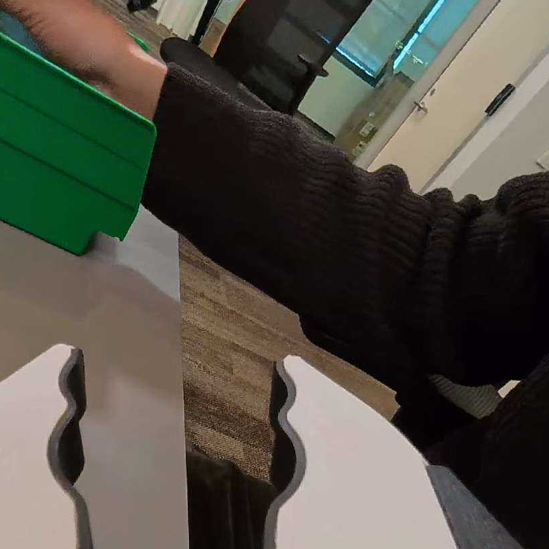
What's the distance to pixel (391, 181) from the camera position? I need it in metres.
0.430 metres
How far apart are pixel (385, 363) and pixel (184, 270) in real space, point to point? I need it in metres.
1.781 metres
Who's closer to the camera, pixel (372, 492) or pixel (184, 270)?
pixel (372, 492)
Along the optical axis, what's the offset from pixel (161, 492) to pixel (301, 5)? I need it in metres.
2.424 metres
